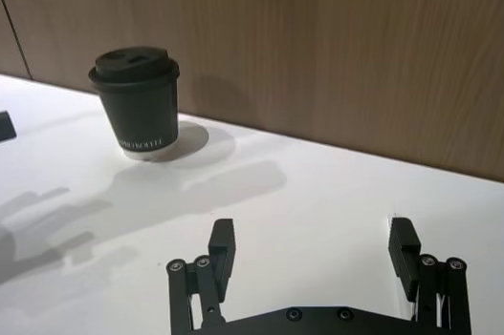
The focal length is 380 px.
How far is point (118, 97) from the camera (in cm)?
36.3
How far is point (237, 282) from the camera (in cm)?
29.5
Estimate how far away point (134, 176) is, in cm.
41.9
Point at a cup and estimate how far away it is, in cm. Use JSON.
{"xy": [135, 77], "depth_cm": 36.4}
